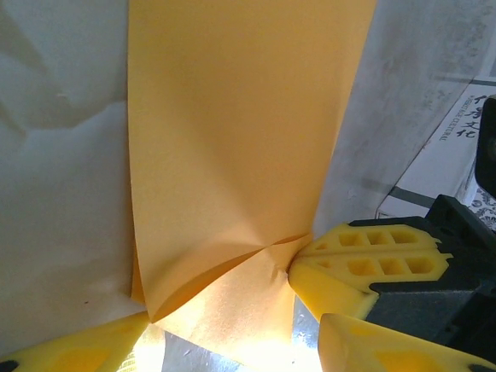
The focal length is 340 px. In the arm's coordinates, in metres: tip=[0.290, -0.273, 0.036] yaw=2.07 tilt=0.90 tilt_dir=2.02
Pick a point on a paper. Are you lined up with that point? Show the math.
Paper: pixel (241, 84)
Spot straight below the gripper: (190, 296)
Gap right in the image ~ 0.024 m
Gap up in the image ~ 0.061 m
Image right, in the arm's axes = (cos(yaw), sin(yaw)) = (cos(2.07), sin(2.07)) = (-0.479, 0.878)
Image up, in the arm's axes = (-sin(yaw), cos(yaw)) = (-0.878, -0.479)
Move = gap right * image right + gap up * image up = 0.024 * (-0.479, 0.878) + 0.061 * (-0.878, -0.479) = (-0.065, -0.008) m
Target = tip + move = (0.290, -0.273) + (-0.065, -0.008) = (0.225, -0.281) m
Distance to move = sqrt((-0.065)**2 + (-0.008)**2) = 0.065 m
Lined up (within 0.02 m)? 0.065 >= 0.02, so no
